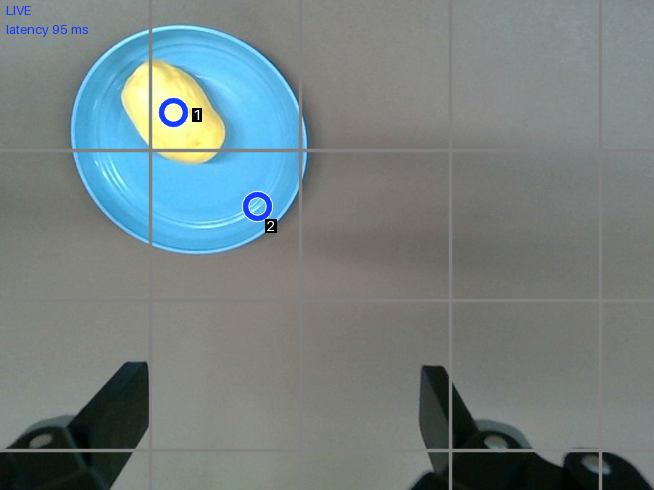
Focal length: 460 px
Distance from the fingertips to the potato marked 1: 26 centimeters.
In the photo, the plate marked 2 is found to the left of the gripper.
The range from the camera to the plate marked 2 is 43 centimeters.
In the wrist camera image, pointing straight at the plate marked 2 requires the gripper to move up.
